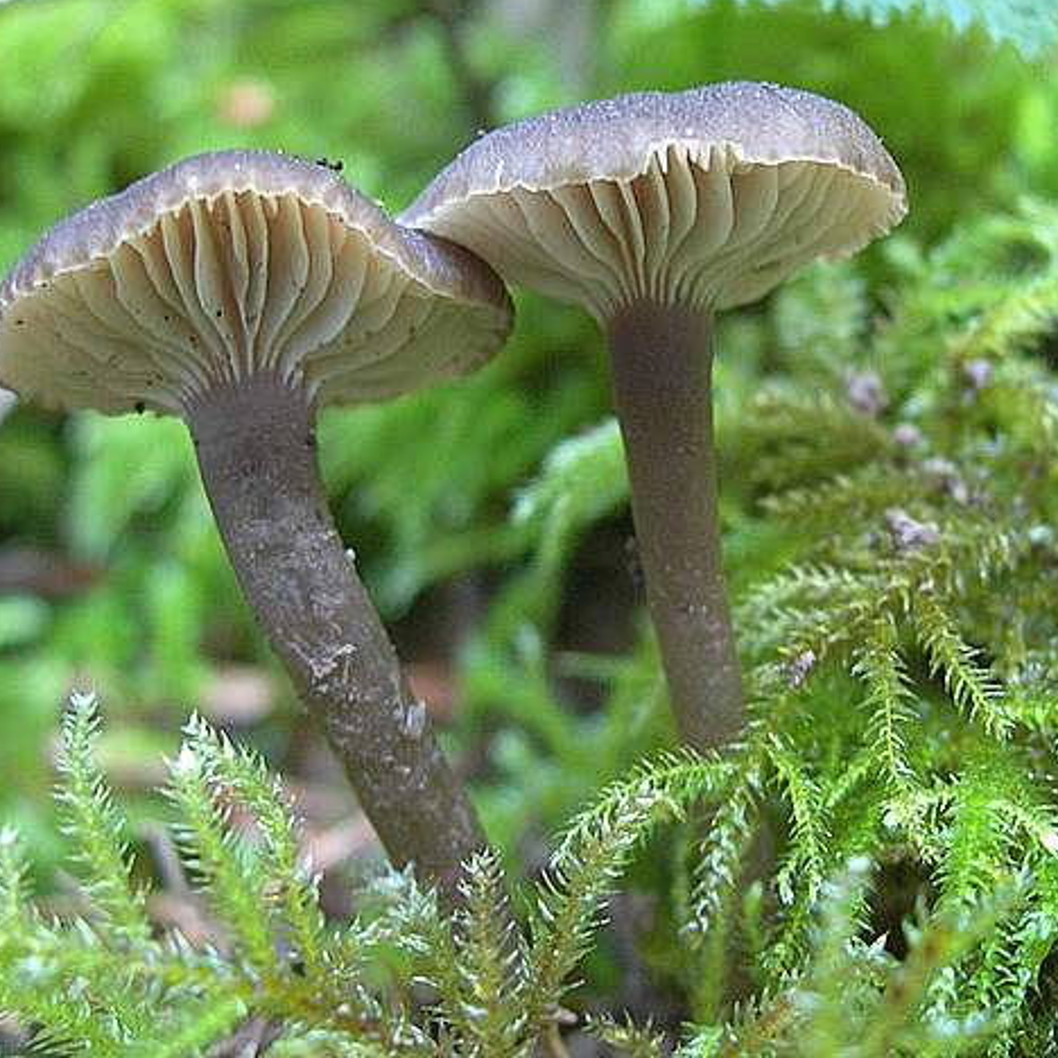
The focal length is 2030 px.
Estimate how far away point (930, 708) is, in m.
0.139
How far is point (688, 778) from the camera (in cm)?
13.2
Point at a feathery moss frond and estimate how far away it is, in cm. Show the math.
Pixel: (98, 828)
Edges: (73, 695), (127, 946)
Size in pixels = √((127 − 73)² + (946 − 695)²) = 257 px
Actual size ≈ 1.5 cm
Depth = focal length × actual size / size in pixels = 2030 × 1.5 / 257 = 11.8 cm
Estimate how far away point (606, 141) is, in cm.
11.7
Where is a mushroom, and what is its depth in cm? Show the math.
Pixel: (247, 389)
Edges: (172, 166), (451, 891)
Size in pixels = √((451 − 172)² + (891 − 166)²) = 777 px
Actual size ≈ 5.1 cm
Depth = focal length × actual size / size in pixels = 2030 × 5.1 / 777 = 13.3 cm
